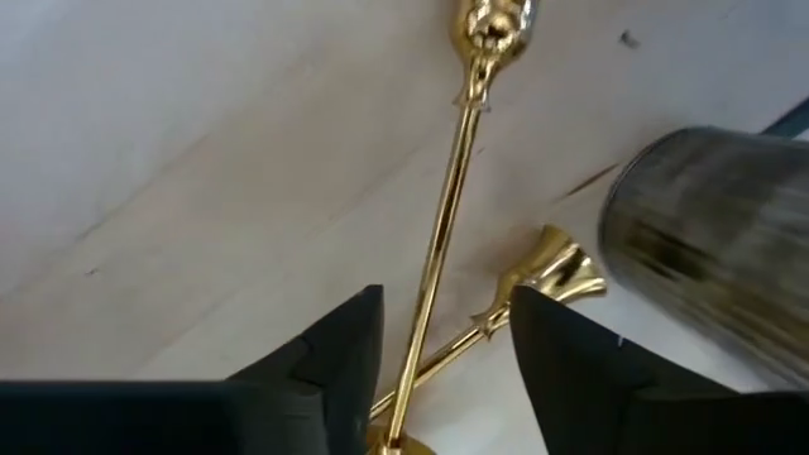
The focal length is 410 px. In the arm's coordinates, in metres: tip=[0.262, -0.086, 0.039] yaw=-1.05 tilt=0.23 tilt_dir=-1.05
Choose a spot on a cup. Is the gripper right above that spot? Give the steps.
Cup: at (714, 240)
Spot straight below the gripper: (404, 239)
Error right in the picture ~ 0.087 m
Error up in the picture ~ 0.010 m
Picture right, in the arm's axes = (cos(yaw), sin(yaw)) = (cos(-1.05), sin(-1.05)) = (0.498, -0.867)
Picture up, in the arm's axes = (-sin(yaw), cos(yaw)) = (0.867, 0.498)
Move = error right * picture right + error up * picture up = 0.087 * (0.498, -0.867) + 0.010 * (0.867, 0.498) = (0.052, -0.070) m
New position = tip + move = (0.262, -0.086) + (0.052, -0.070) = (0.314, -0.156) m
Distance to move = sqrt(0.052**2 + (-0.070)**2) = 0.087 m
Lined up (within 0.02 m)? 0.087 >= 0.02, so no
